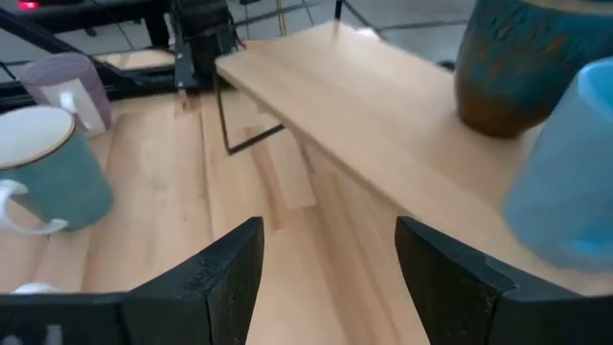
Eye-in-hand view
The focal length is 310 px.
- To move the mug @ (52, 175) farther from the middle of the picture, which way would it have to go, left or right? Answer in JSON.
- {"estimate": "left"}
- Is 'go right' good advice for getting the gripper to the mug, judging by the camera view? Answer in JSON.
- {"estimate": "no"}
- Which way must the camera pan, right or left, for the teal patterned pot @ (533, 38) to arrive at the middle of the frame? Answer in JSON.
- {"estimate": "right"}
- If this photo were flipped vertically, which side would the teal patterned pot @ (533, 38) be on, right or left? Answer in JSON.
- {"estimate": "right"}
